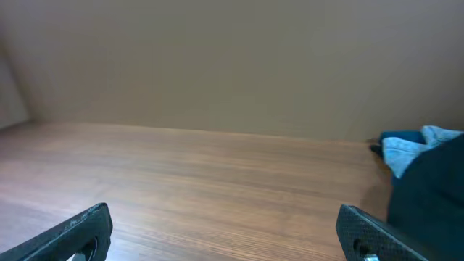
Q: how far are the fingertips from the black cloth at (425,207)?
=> That's about 30.1 cm.
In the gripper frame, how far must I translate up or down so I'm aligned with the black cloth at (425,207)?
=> Move the gripper 12.8 cm down.
